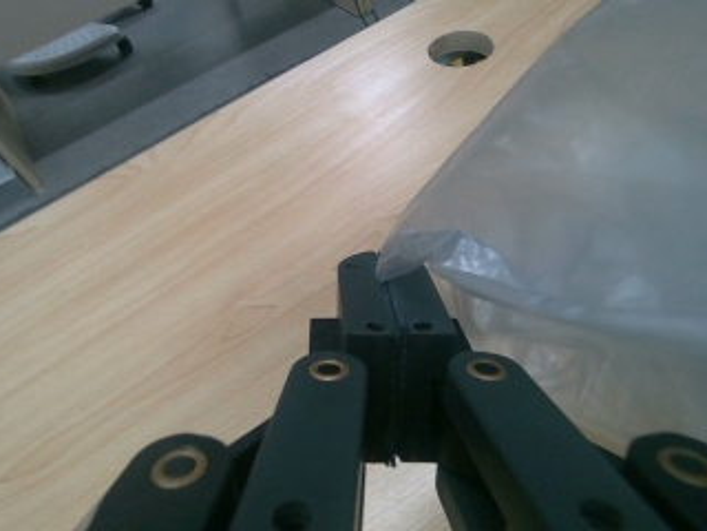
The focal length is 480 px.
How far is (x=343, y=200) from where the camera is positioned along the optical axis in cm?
29.7

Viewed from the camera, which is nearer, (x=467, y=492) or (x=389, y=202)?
(x=467, y=492)

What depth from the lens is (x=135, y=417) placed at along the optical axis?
0.761 ft

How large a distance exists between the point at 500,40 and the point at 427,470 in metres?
0.32

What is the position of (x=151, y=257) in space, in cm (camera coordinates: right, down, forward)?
(-12.6, -0.5, 29.2)

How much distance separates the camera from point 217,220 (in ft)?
0.99

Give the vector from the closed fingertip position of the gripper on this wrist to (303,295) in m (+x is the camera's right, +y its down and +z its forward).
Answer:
(-0.031, 0.009, 0.146)

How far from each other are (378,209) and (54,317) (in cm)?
20.4

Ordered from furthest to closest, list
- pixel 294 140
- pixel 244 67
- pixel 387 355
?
1. pixel 244 67
2. pixel 294 140
3. pixel 387 355

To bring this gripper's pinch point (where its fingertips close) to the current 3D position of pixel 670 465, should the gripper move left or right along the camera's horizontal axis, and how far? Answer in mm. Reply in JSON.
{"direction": "right", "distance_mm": 34}

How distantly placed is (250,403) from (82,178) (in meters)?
1.33

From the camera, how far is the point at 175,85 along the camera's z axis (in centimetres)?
150.4

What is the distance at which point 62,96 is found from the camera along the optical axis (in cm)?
157.0

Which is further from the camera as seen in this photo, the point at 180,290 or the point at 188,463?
the point at 180,290

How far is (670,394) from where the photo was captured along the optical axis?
190mm

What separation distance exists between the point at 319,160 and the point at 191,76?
1.41 metres

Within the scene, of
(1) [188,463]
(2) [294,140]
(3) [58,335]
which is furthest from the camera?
(2) [294,140]

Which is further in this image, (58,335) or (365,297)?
(58,335)

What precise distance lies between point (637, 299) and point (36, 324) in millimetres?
310

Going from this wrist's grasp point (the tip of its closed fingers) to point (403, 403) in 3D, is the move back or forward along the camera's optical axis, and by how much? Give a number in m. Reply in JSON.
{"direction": "back", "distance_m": 0.030}

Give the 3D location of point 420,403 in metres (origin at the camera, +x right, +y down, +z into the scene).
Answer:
(0.011, 0.024, 0.084)

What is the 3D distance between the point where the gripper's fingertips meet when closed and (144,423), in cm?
17.1

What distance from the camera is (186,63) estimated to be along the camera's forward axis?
1569 mm

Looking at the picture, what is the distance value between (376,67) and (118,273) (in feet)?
0.80

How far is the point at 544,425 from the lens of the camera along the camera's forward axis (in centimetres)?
6.2

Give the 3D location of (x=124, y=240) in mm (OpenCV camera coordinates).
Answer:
(-149, -17, 305)

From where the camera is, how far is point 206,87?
1.47 meters
